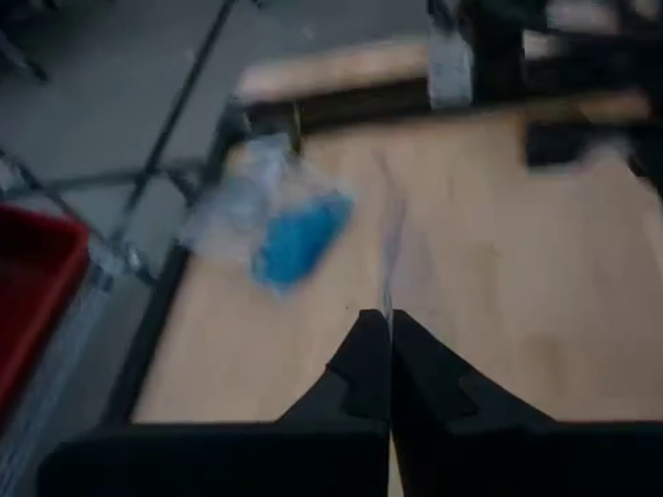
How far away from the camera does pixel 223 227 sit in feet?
1.667

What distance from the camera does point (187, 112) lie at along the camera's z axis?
211.3 centimetres

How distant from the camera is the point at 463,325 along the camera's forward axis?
1.259 feet

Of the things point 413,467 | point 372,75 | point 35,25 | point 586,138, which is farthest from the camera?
point 35,25

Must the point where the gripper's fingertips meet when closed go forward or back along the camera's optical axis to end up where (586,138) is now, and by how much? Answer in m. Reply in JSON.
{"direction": "forward", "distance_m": 0.108}

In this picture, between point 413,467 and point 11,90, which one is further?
point 11,90

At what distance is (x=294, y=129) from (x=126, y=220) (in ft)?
4.638

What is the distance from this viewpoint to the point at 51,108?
2526mm

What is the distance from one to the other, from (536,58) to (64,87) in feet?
9.360

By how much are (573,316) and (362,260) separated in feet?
0.654

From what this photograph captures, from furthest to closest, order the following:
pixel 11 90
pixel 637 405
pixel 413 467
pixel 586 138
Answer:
1. pixel 11 90
2. pixel 637 405
3. pixel 586 138
4. pixel 413 467

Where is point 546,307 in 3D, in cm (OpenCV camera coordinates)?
(18.3, 5.0, 37.1)

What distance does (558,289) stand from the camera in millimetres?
376

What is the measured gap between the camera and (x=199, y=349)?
452 mm

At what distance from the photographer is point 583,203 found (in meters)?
0.417

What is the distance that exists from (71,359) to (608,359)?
45.94 inches

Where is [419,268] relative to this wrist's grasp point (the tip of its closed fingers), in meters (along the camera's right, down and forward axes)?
(0.070, -0.001, 0.322)

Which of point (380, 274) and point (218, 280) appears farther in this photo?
point (218, 280)

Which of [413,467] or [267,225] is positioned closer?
[413,467]

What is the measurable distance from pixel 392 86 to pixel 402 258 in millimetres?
260

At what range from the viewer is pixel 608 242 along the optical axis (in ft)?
1.268

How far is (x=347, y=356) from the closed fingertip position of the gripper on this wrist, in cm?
3.2

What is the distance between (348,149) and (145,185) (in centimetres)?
153.3

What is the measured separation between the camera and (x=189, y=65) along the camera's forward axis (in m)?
2.362

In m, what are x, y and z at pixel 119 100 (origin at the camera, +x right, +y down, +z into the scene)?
(-1.092, -0.766, 2.350)

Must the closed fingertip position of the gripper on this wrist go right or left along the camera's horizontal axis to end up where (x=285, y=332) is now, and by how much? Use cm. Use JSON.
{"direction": "left", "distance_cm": 5.9}

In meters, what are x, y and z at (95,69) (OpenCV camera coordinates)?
(-1.369, -1.041, 2.654)
